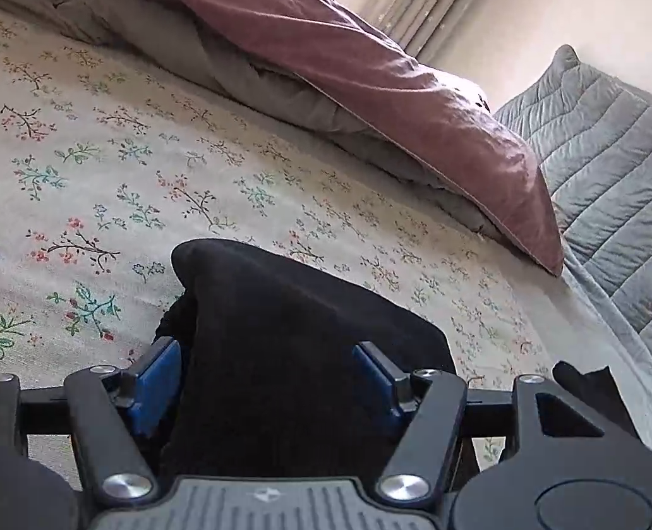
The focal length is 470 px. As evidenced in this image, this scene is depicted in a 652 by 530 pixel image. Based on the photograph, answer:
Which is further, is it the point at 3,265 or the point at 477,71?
the point at 477,71

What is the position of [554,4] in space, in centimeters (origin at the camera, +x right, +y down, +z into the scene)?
(114.3, -121.4, 181.7)

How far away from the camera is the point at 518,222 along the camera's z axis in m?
0.972

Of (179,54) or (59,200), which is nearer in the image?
(59,200)

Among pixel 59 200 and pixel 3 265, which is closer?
pixel 3 265

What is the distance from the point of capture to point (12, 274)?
0.228m

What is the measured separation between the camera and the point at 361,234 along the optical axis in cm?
57.6

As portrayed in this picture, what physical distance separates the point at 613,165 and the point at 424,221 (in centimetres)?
90.7

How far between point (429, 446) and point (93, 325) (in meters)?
0.223

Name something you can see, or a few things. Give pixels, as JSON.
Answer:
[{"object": "pants", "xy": [281, 347]}]

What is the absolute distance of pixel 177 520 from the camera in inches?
2.09

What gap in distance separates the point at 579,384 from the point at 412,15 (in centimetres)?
221.8

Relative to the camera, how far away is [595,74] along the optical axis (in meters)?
1.455

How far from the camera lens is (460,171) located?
0.848m

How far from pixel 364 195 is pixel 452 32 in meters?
2.157

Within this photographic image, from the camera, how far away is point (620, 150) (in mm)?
1253

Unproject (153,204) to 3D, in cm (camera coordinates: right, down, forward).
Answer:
(-13.9, -4.9, 36.2)

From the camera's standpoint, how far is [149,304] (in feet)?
0.928
